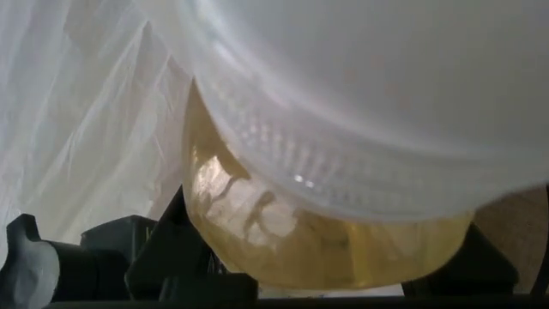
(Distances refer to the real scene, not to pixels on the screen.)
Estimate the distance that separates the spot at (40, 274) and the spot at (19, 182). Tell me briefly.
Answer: Close to 23.9 centimetres.
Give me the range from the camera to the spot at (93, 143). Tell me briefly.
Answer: That's 28.3 centimetres.
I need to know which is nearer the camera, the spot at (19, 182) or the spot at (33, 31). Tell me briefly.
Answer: The nearer one is the spot at (19, 182).
